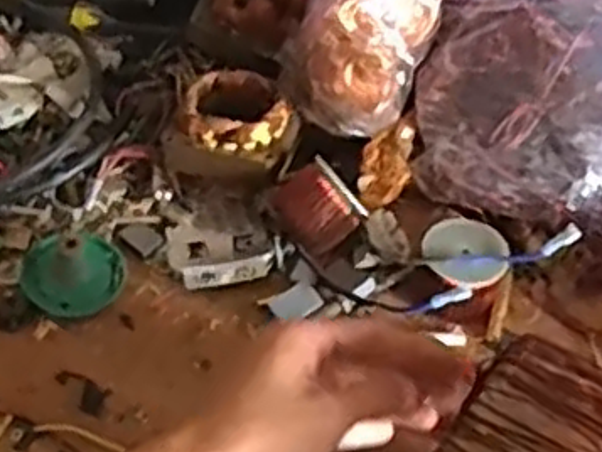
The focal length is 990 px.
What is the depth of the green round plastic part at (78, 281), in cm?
64.2
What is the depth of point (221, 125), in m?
0.66
